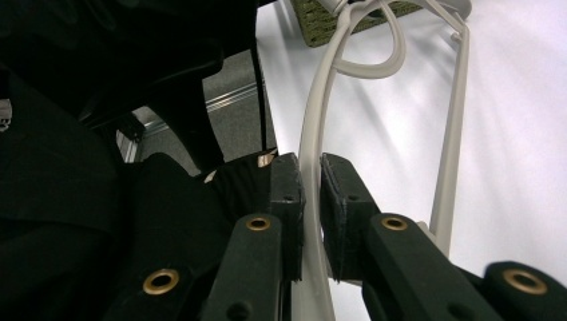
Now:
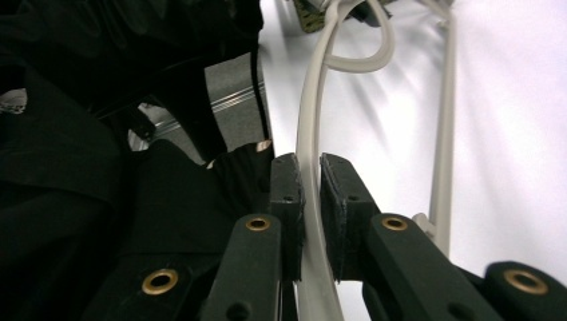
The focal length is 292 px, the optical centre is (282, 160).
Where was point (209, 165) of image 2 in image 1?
[207, 178]
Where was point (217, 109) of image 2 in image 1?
[208, 110]
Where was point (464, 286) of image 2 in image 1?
on the gripper
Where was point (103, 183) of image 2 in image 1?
[101, 210]
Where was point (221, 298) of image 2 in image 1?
on the gripper
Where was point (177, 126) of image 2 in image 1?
[167, 126]
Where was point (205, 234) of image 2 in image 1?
[209, 260]
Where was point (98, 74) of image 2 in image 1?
[91, 85]
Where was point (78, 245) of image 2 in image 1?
[76, 280]
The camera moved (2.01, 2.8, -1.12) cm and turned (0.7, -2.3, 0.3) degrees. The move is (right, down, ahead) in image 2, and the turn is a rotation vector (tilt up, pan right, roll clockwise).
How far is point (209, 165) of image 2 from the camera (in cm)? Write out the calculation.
Match in image 1: (207, 178)
Lens distortion: small
Without the rotation = (207, 178) rotated by (-0.7, 2.3, -0.3) degrees = (219, 182)
Disparity in y = 182 - 165 = 17 px
Pixels from centre = 182 - 160 = 22 px
Depth = (focal length × move down - pixels from centre × move ahead) / disparity = (292 × 2.8 - 22 × (-1.12)) / 17 = (817.6 - (-24.64)) / 17 = 842.24 / 17 = 49.5 cm
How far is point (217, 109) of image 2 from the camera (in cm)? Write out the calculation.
Match in image 1: (208, 110)
Lens distortion: small
Without the rotation = (208, 110) rotated by (-0.7, 2.3, -0.3) degrees = (220, 114)
Disparity in y = 114 - 109 = 5 px, too small to triangulate
Depth ≈ 155.8 cm
